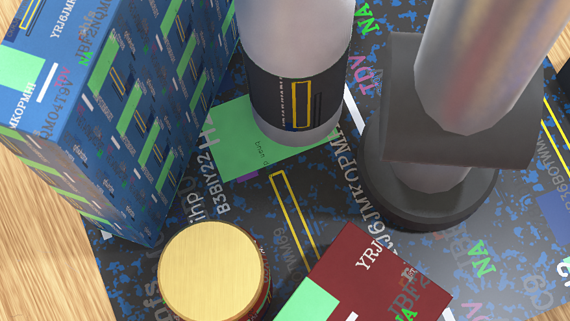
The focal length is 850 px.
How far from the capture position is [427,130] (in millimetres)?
512

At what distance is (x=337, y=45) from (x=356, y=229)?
137mm

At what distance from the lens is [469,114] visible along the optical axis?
0.480m

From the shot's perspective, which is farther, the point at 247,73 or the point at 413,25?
the point at 413,25

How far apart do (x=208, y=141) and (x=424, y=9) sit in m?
0.218

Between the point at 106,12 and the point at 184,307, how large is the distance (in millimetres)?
222

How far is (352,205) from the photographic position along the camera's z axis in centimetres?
68.1

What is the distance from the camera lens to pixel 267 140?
69.8 centimetres

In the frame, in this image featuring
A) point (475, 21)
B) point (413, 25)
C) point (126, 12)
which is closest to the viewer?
point (475, 21)

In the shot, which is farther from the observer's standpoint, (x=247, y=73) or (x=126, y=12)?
(x=247, y=73)

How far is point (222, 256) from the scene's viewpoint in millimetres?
573

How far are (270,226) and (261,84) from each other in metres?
0.140

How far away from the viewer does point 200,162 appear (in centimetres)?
69.4

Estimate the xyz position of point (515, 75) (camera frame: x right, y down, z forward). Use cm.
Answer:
(11.7, -4.3, 43.0)

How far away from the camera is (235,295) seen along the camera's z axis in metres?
0.566

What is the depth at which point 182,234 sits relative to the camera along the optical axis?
578 mm

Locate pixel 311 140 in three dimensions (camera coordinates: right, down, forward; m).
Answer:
(0.022, -0.016, 0.686)

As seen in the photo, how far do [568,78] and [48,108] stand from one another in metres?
0.442

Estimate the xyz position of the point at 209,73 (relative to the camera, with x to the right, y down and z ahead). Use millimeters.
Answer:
(-59, -68, 662)

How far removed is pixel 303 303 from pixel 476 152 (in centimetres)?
15.8

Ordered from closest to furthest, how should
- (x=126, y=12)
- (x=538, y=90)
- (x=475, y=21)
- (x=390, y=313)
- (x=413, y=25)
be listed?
(x=475, y=21)
(x=126, y=12)
(x=538, y=90)
(x=390, y=313)
(x=413, y=25)

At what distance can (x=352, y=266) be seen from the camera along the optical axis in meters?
0.584

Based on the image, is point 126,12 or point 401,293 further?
point 401,293
